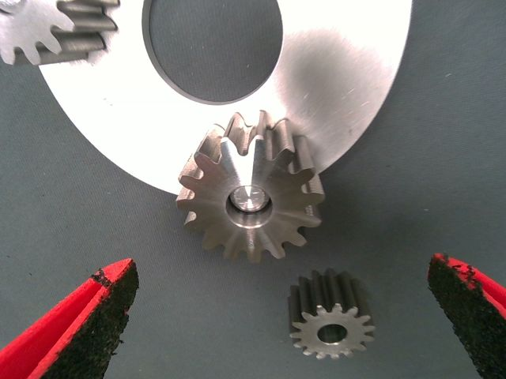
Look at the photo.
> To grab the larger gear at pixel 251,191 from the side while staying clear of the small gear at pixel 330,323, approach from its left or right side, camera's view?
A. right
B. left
B
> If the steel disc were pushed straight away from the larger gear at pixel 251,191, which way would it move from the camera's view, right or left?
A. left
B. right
B
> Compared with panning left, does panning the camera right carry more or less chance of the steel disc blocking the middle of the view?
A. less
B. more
B
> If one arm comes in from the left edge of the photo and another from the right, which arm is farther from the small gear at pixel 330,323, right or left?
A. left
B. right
A
